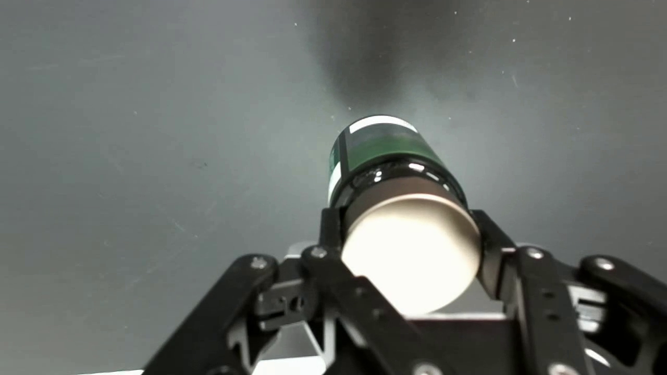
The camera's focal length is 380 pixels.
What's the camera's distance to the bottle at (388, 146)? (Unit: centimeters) 18
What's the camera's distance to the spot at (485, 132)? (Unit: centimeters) 36
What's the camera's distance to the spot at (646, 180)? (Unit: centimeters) 37
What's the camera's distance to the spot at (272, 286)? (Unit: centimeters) 11
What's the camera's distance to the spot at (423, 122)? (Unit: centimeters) 36
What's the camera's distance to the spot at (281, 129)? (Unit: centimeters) 37
